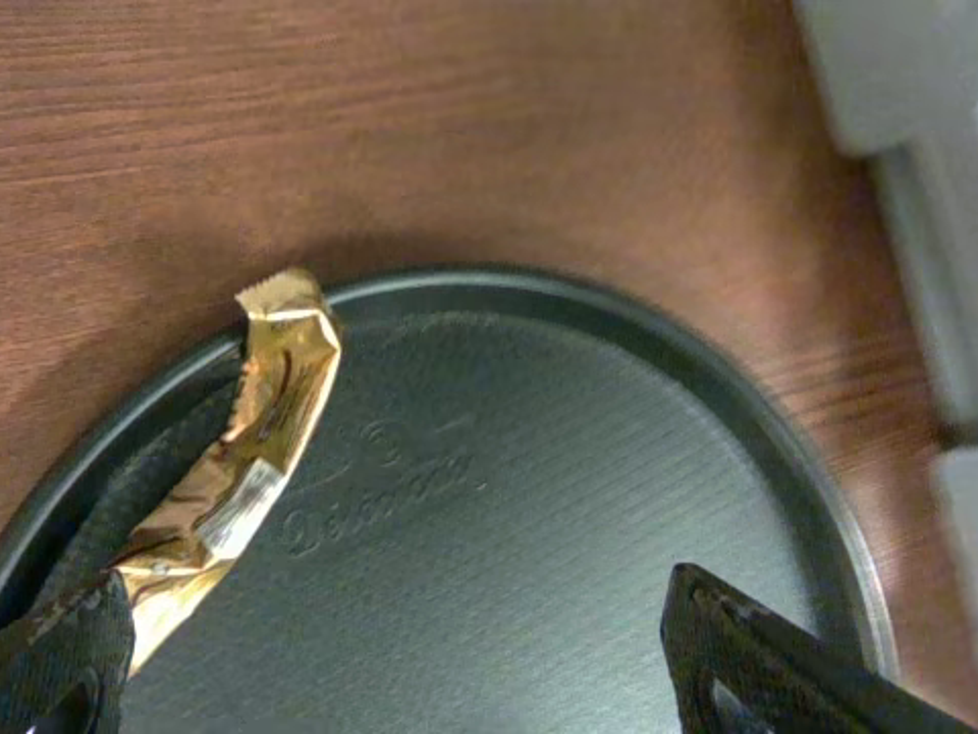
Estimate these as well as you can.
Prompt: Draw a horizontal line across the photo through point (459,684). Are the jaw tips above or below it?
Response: above

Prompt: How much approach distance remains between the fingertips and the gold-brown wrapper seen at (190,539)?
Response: 0.085m

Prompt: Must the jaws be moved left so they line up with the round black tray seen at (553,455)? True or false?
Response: false

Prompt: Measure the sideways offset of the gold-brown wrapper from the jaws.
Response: left 0.062m

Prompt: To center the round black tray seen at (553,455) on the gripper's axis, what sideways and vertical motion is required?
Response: right 0.061m; down 0.074m

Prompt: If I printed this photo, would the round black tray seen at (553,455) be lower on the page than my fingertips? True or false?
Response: false

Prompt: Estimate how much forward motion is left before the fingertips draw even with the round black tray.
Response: 0.150m

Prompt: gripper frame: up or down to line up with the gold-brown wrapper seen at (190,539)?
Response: down

